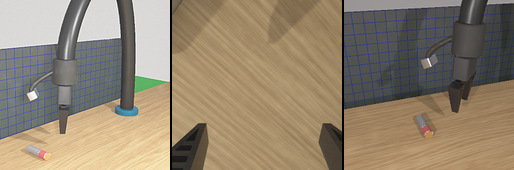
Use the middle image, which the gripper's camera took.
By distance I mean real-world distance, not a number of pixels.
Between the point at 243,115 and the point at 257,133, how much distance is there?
0.02m

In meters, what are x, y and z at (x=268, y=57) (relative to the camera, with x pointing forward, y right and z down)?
(0.143, 0.008, -0.020)

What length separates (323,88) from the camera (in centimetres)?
15.3

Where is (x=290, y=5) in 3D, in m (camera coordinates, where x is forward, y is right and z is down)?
(0.127, 0.022, -0.052)

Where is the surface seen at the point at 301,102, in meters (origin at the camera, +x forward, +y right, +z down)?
(0.159, 0.036, 0.014)

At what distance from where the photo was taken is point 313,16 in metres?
0.13

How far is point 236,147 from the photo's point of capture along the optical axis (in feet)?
0.60

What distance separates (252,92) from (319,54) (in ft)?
0.19

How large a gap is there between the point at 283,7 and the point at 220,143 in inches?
5.09

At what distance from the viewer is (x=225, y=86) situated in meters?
0.15

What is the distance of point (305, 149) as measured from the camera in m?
0.18

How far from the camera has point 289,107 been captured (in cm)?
16.1

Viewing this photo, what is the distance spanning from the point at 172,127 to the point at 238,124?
6.1cm

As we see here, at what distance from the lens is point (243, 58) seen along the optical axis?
0.14 metres

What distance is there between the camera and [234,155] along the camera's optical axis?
7.35 inches

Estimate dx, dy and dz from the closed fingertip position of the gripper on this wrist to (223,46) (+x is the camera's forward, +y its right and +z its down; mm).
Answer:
(23, -29, -57)

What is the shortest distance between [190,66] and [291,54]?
0.253 ft

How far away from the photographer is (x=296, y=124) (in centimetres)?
16.9

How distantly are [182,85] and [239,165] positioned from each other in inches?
3.88
